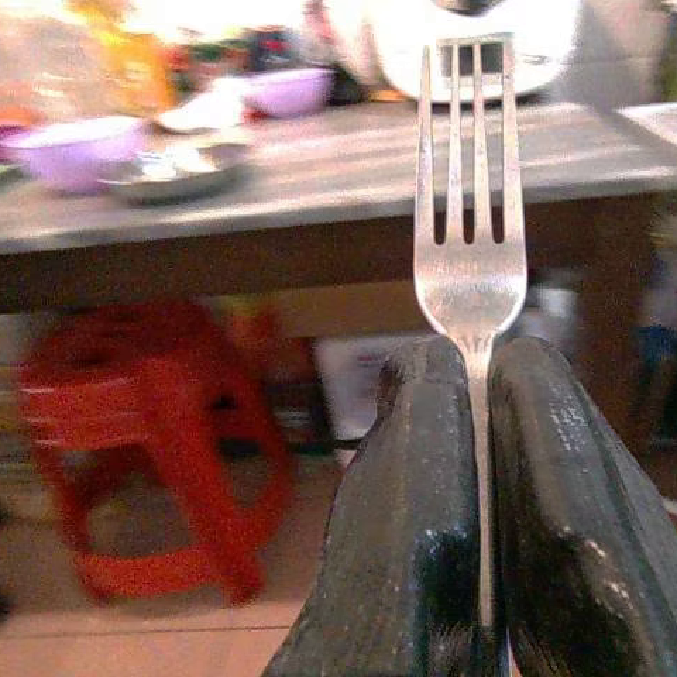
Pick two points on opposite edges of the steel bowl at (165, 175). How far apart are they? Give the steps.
Actual size ≈ 14.2 cm
Endpoints: (107, 187), (246, 159)
Apparent size = √((246 - 107)² + (187 - 159)²) = 142 px
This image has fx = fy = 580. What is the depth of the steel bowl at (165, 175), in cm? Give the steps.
Distance = focal length × actual size / apparent size = 580 × 14.2 / 142 = 58.0 cm
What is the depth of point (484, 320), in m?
0.112
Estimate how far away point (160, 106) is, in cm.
94.5
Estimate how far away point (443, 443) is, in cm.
6.6
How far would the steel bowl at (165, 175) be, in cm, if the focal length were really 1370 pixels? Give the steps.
Distance = focal length × actual size / apparent size = 1370 × 14.2 / 142 = 137.0 cm
